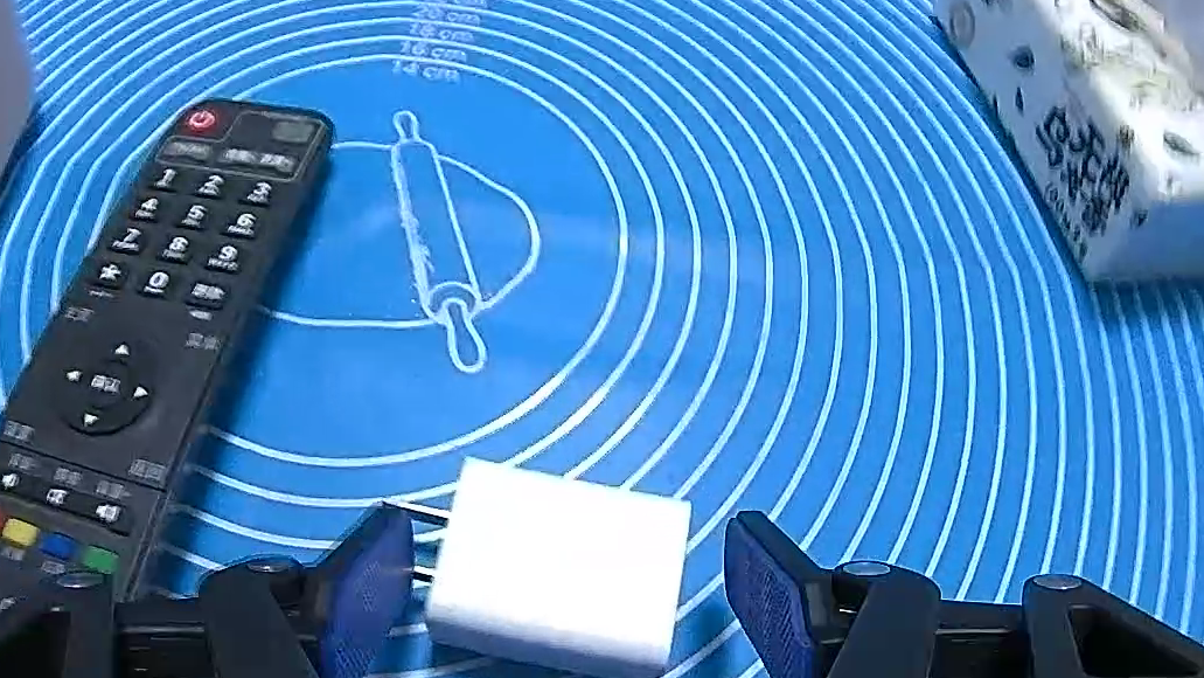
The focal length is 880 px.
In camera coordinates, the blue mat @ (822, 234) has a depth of 24.2 cm.
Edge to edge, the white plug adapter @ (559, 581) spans 4.6 cm.
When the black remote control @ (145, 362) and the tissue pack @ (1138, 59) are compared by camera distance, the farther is the tissue pack.
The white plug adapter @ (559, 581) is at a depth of 15.4 cm.
